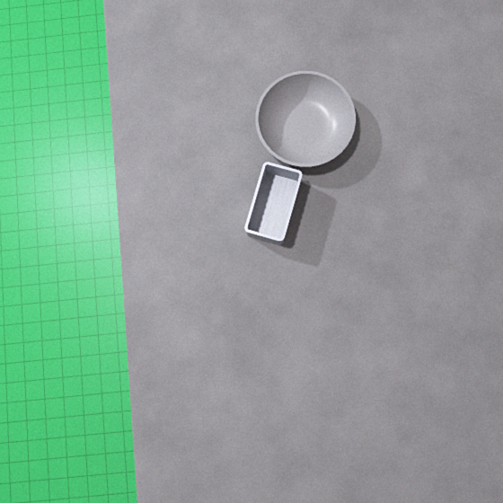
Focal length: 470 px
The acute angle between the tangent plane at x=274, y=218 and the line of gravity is 90°.
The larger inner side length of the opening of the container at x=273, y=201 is 0.067 metres.
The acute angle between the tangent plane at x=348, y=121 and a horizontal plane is 59°.
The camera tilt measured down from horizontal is 83°.
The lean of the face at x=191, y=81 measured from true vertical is 90°.
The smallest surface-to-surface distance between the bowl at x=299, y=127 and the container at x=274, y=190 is 0.005 metres.
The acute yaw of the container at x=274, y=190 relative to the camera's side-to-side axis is 74°.
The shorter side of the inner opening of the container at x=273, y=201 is 0.035 metres.
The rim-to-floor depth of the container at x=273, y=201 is 0.030 metres.
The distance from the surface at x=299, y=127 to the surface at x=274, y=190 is 0.072 metres.
